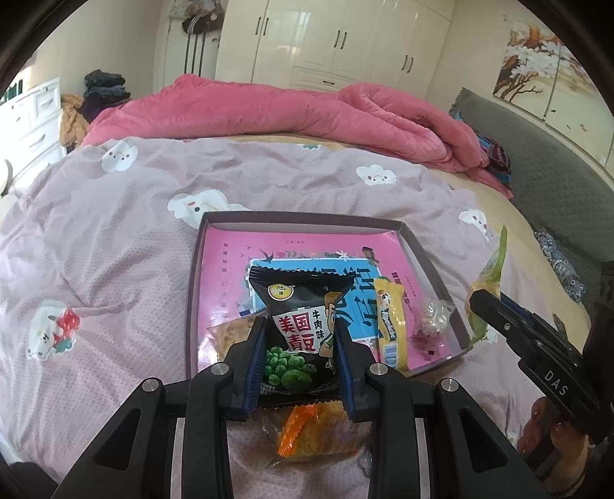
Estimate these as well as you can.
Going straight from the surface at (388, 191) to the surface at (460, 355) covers 340 mm.
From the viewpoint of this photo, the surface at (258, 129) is 587 mm away.
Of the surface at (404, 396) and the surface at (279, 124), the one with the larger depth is the surface at (279, 124).
